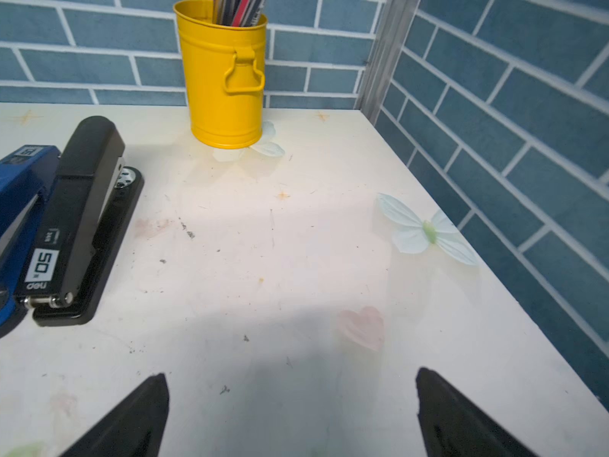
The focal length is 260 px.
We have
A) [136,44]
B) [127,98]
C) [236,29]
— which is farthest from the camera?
[127,98]

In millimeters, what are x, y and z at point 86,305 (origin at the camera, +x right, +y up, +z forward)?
(-145, -48, 156)

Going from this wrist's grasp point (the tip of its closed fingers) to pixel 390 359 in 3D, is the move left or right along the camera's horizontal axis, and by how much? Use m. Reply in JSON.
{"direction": "right", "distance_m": 0.068}

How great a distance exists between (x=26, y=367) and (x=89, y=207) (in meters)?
0.097

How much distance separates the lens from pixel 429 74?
0.384 meters

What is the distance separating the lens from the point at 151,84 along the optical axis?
0.351m

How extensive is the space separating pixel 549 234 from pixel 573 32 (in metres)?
0.165

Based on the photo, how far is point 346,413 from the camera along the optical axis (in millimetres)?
160

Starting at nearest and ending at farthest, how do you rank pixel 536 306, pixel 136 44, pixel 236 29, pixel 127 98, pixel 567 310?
1. pixel 236 29
2. pixel 567 310
3. pixel 536 306
4. pixel 136 44
5. pixel 127 98

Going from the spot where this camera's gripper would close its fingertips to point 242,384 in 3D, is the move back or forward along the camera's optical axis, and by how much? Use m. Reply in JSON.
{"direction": "forward", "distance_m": 0.063}

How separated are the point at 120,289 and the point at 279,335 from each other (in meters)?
0.121

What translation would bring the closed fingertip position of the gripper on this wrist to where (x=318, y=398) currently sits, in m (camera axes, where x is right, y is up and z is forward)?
(0.016, -0.048, 0.068)

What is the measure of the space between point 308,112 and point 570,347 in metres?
0.400

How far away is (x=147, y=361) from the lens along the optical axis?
152 mm

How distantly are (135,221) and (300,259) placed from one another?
0.496 feet

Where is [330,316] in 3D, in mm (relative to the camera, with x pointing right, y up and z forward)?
(19, -64, 199)

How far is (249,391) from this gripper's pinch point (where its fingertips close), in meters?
0.079

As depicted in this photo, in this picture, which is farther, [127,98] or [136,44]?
[127,98]

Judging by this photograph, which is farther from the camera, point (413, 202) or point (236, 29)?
point (413, 202)

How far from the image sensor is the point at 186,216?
23.3 cm

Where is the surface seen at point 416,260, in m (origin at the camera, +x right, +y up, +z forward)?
(0.107, -0.029, 0.258)

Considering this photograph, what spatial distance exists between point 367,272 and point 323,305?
0.056 m

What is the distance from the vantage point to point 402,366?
187 millimetres

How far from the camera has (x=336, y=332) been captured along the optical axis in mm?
192

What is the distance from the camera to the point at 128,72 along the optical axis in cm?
33.4

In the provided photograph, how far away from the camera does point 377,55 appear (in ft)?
1.429

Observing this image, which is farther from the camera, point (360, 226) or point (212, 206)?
point (360, 226)
